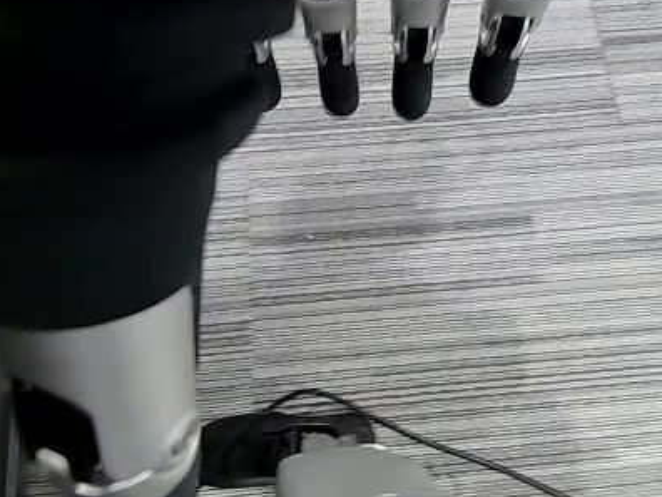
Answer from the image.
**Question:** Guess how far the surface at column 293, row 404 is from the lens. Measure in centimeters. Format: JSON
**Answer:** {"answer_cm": 54.8}

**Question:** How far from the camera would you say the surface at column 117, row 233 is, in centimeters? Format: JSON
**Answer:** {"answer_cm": 6.2}

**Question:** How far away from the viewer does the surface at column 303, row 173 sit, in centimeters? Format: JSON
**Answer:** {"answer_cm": 61.6}

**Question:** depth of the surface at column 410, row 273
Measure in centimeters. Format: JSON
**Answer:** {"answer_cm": 57.2}

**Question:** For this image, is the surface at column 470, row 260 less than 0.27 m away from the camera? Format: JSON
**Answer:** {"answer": false}

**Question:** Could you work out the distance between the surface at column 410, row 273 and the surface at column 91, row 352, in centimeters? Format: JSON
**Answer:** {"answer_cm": 51.7}

